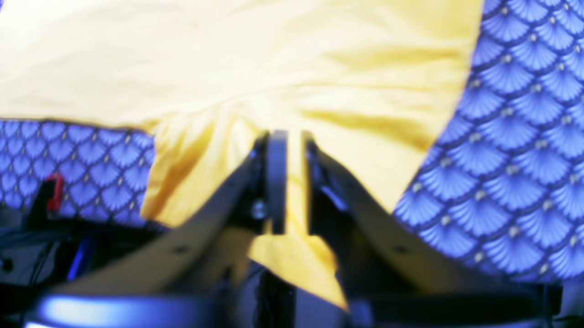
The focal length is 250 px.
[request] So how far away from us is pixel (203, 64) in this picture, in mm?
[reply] 230 millimeters
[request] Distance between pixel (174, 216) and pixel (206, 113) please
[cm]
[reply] 9.2 centimeters
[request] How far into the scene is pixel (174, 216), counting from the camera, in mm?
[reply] 207 millimeters
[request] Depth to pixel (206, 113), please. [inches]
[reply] 8.6 inches
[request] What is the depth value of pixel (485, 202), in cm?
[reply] 16.3 centimeters
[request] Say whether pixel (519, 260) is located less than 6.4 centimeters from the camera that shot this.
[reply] no
